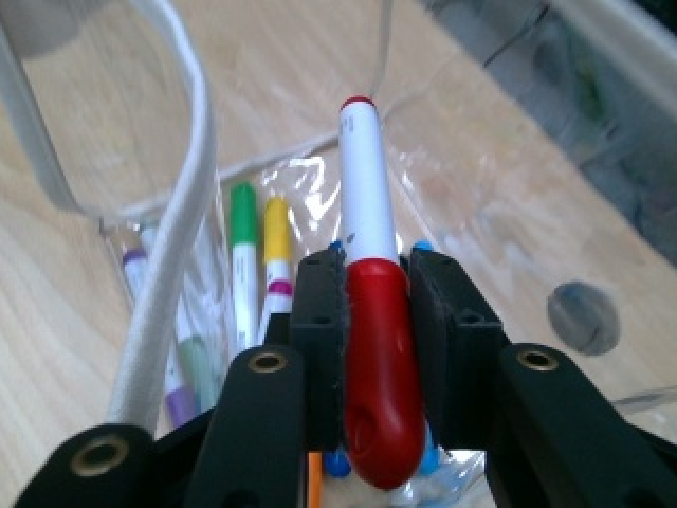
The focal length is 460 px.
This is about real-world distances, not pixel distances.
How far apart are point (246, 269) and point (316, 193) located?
3.07 inches

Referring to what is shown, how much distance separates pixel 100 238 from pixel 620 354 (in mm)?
338

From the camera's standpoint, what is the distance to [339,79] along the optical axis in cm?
36.3

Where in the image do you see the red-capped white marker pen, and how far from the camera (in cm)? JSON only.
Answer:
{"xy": [373, 318], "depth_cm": 9.2}

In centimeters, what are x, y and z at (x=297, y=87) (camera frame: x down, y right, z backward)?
(-12.8, -3.2, -35.5)

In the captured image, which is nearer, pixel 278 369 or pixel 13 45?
pixel 278 369

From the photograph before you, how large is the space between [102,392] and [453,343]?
0.782 feet

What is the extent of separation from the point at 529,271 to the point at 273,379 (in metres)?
0.281

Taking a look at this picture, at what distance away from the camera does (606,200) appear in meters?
0.342

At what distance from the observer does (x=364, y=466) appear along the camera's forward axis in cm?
8.1

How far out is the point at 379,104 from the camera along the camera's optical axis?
0.356 m

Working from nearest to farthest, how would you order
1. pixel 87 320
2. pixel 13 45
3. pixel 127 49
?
pixel 13 45
pixel 87 320
pixel 127 49

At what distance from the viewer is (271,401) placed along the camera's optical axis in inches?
2.38

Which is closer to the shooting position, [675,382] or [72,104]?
[675,382]

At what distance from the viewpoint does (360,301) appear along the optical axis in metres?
0.095

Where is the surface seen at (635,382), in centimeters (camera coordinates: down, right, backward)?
(8.0, 18.6, -28.6)

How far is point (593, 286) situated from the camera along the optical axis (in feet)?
1.018

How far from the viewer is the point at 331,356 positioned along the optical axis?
7.3cm
